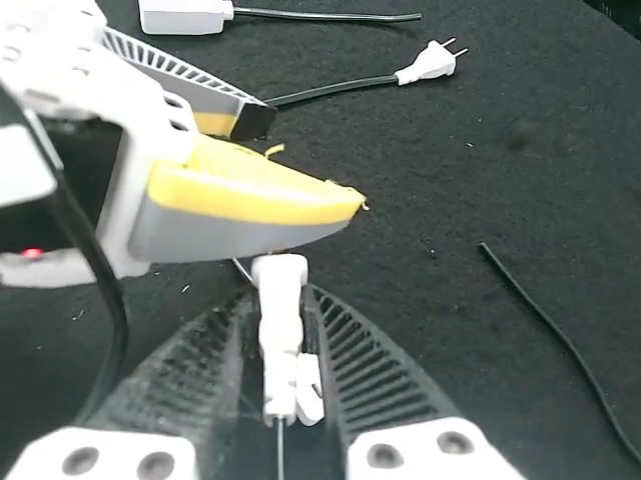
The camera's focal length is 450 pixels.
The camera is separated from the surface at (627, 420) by 21 centimeters.
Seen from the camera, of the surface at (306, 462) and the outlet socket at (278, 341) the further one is the surface at (306, 462).
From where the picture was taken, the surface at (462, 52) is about 32 centimeters away.
